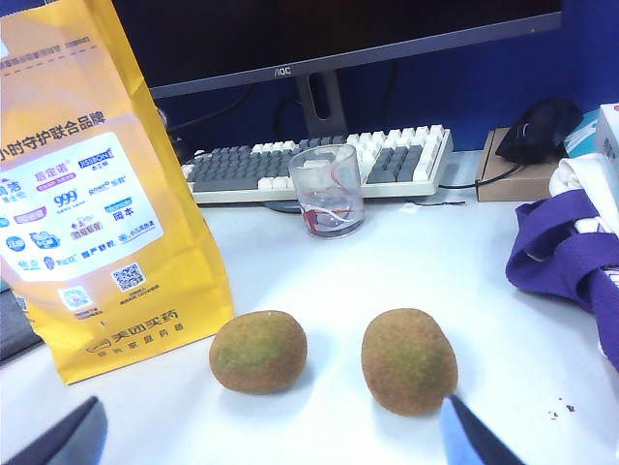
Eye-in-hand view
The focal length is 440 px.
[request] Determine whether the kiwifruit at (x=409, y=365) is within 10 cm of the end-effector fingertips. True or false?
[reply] false
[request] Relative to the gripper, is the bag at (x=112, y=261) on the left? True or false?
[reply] true
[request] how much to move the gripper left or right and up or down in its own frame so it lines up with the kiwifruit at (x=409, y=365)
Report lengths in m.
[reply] right: 0.062 m, down: 0.122 m
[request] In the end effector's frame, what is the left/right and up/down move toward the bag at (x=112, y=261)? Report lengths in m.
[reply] left: 0.145 m, down: 0.108 m
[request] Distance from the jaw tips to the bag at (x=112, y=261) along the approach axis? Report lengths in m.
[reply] 0.202 m
